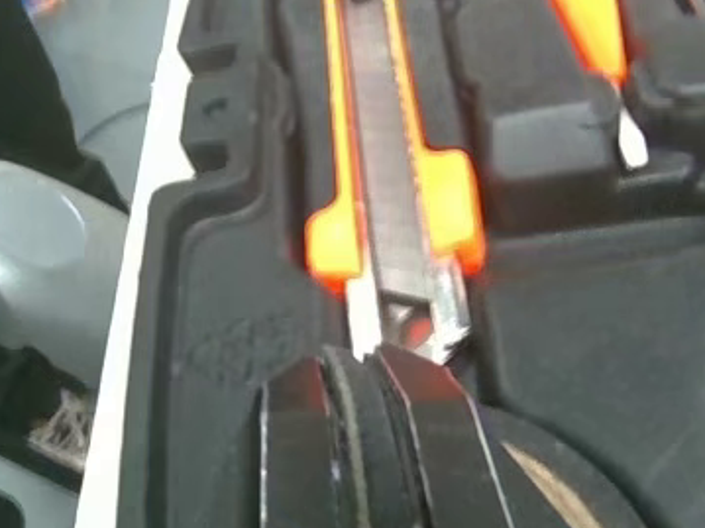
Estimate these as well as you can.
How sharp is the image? Blurry and soft
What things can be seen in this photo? Black molded case, orange-handled tools, dark gripper fingers
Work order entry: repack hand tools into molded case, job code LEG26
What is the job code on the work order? LEG26
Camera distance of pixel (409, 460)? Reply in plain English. 7.2 cm, roughly.
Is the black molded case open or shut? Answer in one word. Open
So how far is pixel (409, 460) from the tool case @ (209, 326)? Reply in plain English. About 5.3 cm, straight-line.
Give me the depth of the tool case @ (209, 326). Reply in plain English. Around 11.7 cm.
